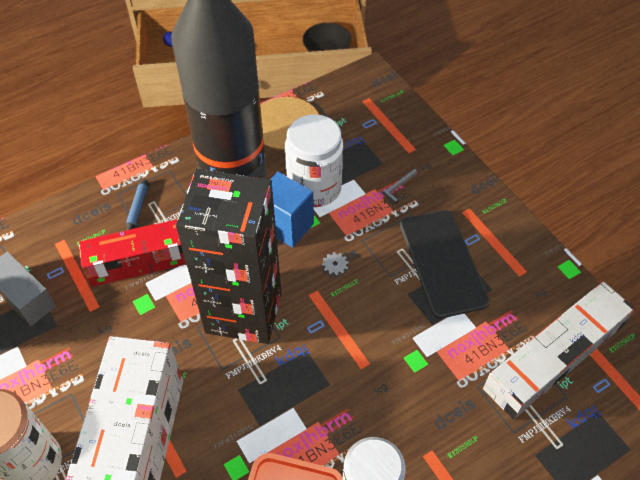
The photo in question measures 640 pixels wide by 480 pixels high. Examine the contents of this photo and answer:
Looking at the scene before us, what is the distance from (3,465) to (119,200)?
0.386 m

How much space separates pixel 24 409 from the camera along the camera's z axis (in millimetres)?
709

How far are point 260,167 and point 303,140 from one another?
0.093 m

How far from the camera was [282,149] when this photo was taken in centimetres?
103.7

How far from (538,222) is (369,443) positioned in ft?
1.397

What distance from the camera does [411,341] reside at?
87.9 centimetres

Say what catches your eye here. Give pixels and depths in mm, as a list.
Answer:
- hex key (397, 185): 998 mm
- block (23, 291): 871 mm

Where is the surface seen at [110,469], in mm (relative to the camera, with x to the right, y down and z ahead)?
(-191, 209, 703)

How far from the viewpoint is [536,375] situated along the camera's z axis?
811 millimetres

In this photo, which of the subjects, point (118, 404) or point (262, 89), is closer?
point (118, 404)

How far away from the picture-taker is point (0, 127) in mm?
2306

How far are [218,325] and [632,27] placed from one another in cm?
218.7

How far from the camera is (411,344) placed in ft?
2.878

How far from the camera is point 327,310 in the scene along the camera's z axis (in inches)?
35.51

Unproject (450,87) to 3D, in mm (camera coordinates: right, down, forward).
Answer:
(405, -473, 2395)

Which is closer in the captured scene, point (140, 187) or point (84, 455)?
point (84, 455)

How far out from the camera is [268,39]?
226.3cm

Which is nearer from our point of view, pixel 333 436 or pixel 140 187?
pixel 333 436
